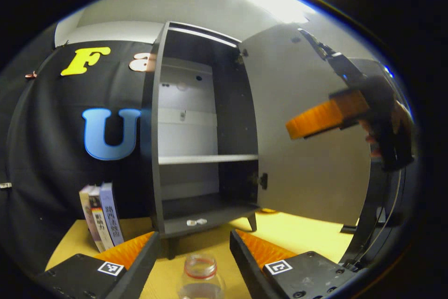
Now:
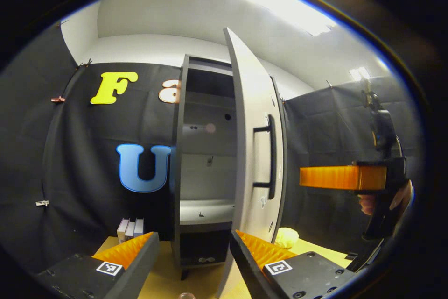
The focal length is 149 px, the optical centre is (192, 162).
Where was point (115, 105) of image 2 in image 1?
[85, 75]
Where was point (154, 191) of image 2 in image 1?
[122, 157]
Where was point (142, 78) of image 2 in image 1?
[114, 52]
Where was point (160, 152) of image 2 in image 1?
[128, 115]
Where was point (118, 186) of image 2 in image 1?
[83, 155]
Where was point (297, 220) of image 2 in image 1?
hidden
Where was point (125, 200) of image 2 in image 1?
[91, 172]
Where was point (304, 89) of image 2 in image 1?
hidden
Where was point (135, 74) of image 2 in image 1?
[108, 49]
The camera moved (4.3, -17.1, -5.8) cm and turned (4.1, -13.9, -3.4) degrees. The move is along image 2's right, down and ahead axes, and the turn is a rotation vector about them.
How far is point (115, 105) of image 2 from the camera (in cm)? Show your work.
Match in image 1: (85, 75)
Lens distortion: too large to triangulate
Depth by eye ≈ 78.3 cm
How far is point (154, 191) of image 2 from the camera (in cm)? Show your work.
Match in image 1: (122, 157)
Lens distortion: too large to triangulate
Depth by eye ≈ 81.2 cm
